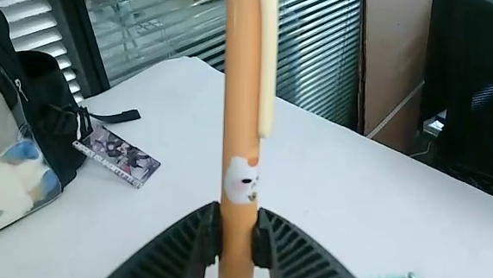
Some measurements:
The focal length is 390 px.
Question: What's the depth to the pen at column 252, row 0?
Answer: 10.8 centimetres.

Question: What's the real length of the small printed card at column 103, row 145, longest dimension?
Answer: 8.9 centimetres.

